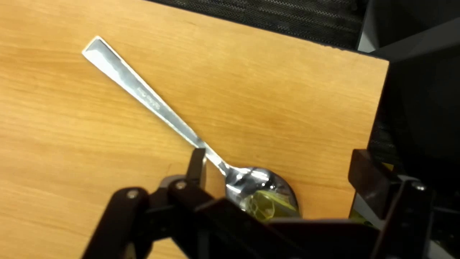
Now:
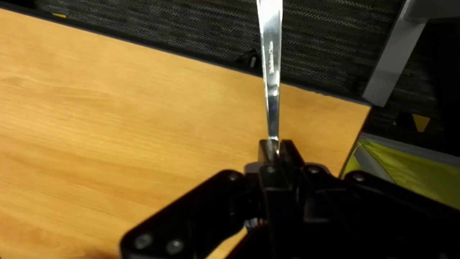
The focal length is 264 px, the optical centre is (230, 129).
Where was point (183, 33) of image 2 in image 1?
hidden
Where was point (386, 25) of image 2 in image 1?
hidden
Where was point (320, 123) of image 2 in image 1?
[340, 82]
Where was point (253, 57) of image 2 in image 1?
hidden
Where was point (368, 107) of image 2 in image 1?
[387, 62]
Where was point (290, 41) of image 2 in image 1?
hidden
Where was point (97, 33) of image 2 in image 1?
out of view
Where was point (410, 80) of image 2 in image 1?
hidden
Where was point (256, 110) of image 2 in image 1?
[270, 69]
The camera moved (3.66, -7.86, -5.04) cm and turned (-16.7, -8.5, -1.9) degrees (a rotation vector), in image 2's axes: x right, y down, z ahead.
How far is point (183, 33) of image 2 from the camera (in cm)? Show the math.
Match in image 1: hidden, so can't triangulate
Estimated depth ≈ 92.3 cm
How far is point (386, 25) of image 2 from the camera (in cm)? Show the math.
Match in image 1: hidden, so can't triangulate
Estimated depth ≈ 81.7 cm
